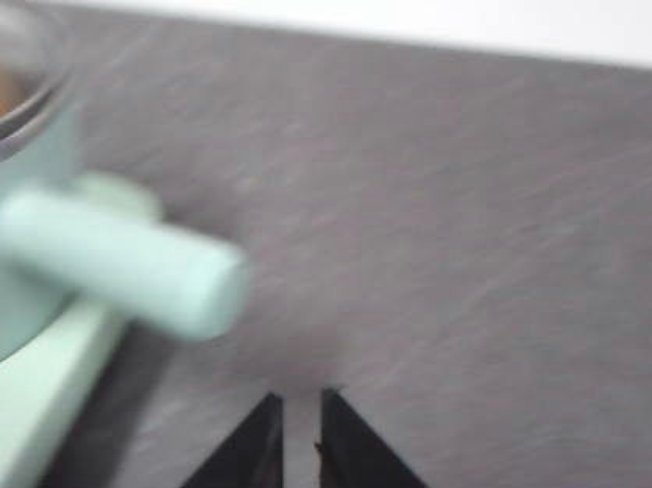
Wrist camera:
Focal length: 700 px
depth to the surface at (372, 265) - 413 mm.
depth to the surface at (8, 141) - 225 mm.
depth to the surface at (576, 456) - 317 mm.
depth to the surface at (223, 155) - 500 mm.
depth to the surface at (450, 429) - 323 mm.
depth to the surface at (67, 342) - 271 mm.
